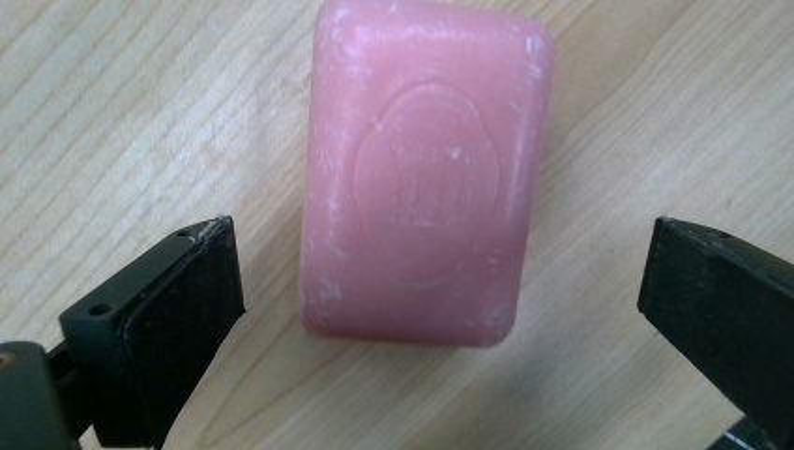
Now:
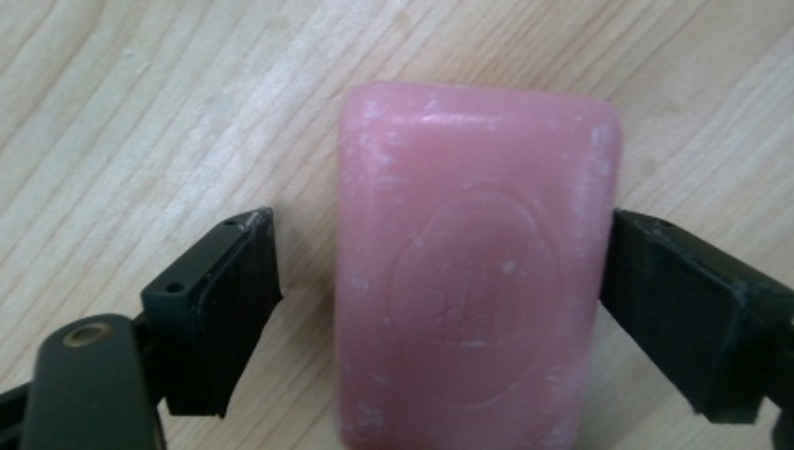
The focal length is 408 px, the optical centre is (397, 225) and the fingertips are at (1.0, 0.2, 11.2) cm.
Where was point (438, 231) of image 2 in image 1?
[396, 117]
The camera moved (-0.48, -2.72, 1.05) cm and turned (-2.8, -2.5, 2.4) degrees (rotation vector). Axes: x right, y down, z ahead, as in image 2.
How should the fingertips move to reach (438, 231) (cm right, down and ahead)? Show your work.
In image 1: (396, 117)
Lens distortion: small
Corrected for the turn = (396, 117) rotated by (2.8, 2.5, -2.4) degrees = (409, 95)
Shift in y = 95 − 231 = -136 px
Pixels from centre = 95 − 225 = -130 px
Depth = (focal length × move down − pixels from centre × move ahead) / shift = (408 × (-2.72) − (-130) × 1.05) / (-136) = (-1109.76 − (-136.5)) / (-136) = -973.26 / (-136) = 7.2 cm
Right of the camera = (x − centre x) × depth / focal length = (438 − 397) × 7.2 / 408 = 0.7 cm
Down from the camera = (y − centre y) × depth / focal length = (231 − 225) × 7.2 / 408 = 0.1 cm
From the fingertips = (right, down, depth) − fingertips = (0.7, 0.1, 7.2) − (1.0, 0.2, 11.2) = (-0.3, -0.1, -4.0) cm
If I closed now, would that point be between the fingertips? maybe
